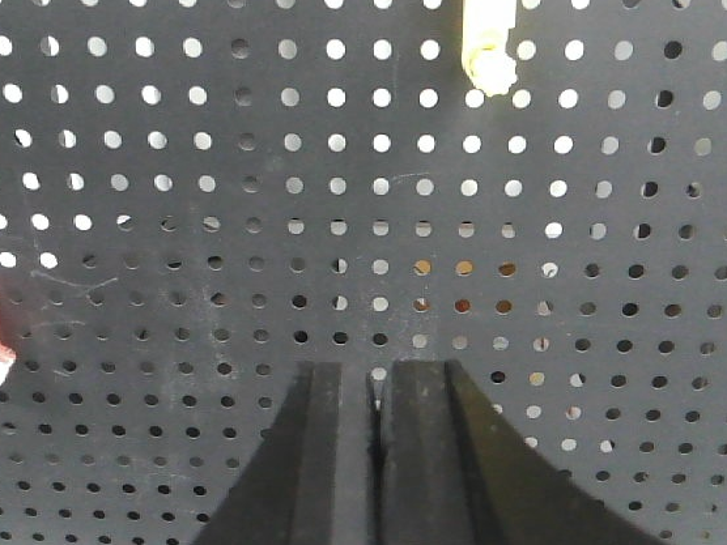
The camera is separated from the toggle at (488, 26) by 7.7 inches.
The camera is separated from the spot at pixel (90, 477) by 12.1 inches.
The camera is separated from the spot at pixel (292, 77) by 8.9 inches.
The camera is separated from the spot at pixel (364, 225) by 9.7 inches.
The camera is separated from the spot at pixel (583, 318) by 10.1 inches.
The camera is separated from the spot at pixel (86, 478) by 12.1 inches.
